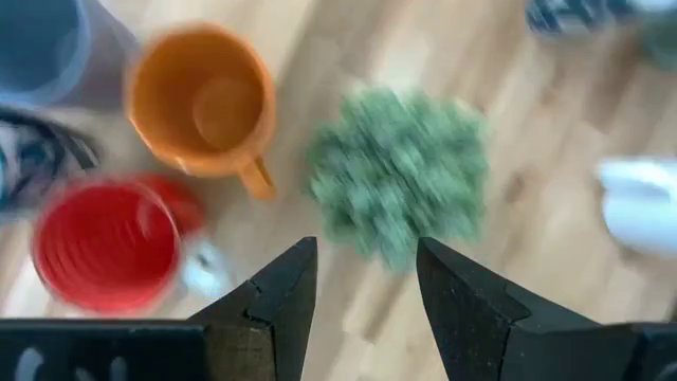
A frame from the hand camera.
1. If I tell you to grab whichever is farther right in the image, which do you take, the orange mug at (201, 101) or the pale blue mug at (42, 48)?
the orange mug
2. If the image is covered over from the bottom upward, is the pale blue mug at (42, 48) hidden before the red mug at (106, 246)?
no
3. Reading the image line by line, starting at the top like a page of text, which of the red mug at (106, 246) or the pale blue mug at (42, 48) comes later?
the red mug
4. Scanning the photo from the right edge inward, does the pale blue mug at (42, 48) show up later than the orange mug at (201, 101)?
yes
